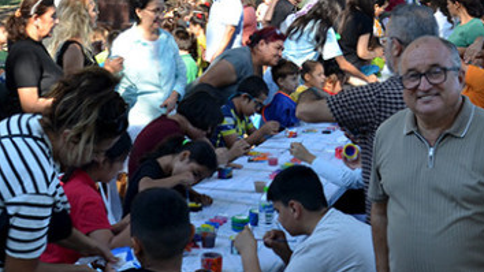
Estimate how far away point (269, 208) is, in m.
4.070
